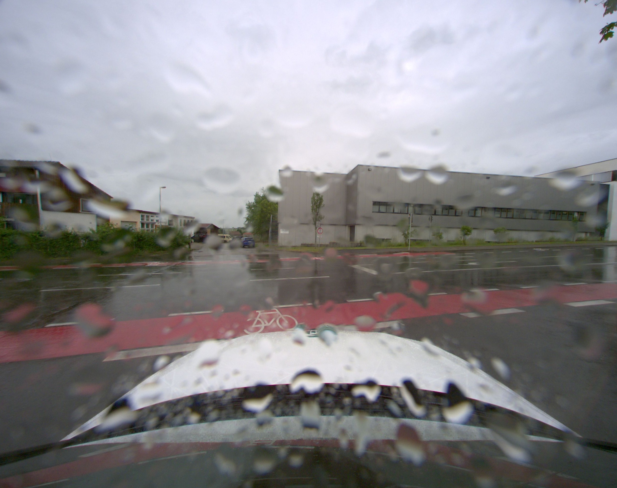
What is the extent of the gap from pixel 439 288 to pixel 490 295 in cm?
127

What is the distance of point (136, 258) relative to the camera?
1937cm

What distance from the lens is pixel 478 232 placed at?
32.0 metres

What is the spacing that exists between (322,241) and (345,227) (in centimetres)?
401

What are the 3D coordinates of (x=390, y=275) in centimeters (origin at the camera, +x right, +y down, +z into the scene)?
(315, 130, 939)

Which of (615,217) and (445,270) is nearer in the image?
(445,270)

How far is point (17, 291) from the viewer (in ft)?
47.3

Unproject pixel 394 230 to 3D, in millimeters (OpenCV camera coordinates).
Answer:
(10734, -1541, 30436)

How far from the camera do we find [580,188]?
3358cm

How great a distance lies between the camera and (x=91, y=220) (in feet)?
85.4

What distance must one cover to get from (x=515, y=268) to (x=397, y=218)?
1958 centimetres

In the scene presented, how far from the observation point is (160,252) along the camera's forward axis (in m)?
21.3

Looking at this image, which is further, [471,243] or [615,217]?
[615,217]

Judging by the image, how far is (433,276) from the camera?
9.18 metres

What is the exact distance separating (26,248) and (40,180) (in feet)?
35.0

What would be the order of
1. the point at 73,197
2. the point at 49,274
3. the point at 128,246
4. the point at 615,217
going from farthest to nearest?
1. the point at 615,217
2. the point at 73,197
3. the point at 128,246
4. the point at 49,274

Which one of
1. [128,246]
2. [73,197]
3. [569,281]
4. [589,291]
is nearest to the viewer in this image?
[589,291]

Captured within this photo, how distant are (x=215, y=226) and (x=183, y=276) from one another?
39577mm

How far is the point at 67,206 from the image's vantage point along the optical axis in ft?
76.4

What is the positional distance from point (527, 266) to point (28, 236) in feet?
95.6

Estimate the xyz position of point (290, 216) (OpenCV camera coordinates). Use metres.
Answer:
(-3.23, -3.77, 33.41)

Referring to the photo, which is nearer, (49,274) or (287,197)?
(49,274)

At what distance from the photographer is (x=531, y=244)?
24.8 meters
